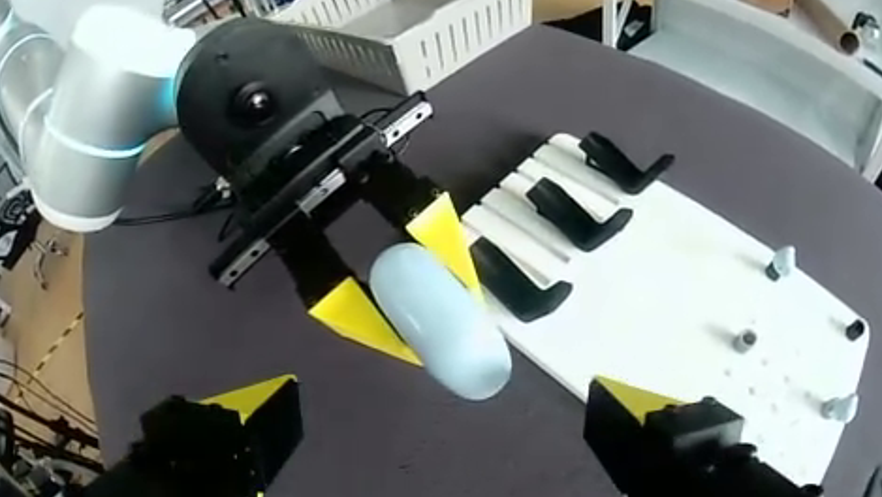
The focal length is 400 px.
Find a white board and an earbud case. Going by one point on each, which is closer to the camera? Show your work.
White board: at (685, 279), depth: about 21.4 cm
Earbud case: at (437, 320), depth: about 10.5 cm
Depths: 10.5 < 21.4
Closer to the camera: earbud case
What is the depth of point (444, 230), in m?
0.15
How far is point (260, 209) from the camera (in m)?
0.16
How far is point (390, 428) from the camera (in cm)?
20.7
